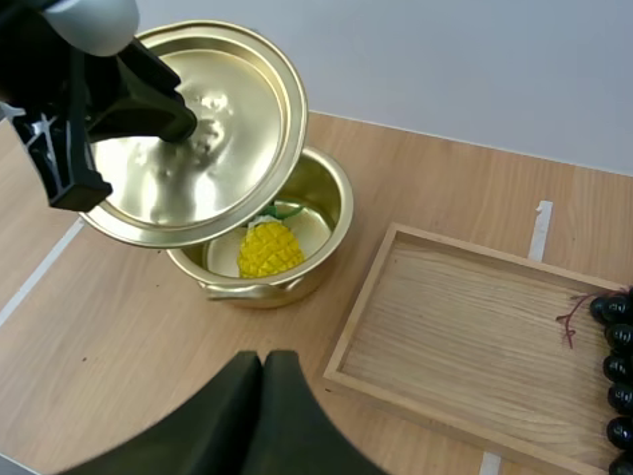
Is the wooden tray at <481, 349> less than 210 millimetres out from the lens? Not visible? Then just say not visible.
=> no
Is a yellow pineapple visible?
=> yes
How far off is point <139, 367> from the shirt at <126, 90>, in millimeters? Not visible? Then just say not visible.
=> not visible
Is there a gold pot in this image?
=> yes
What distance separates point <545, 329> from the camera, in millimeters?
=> 413 millimetres
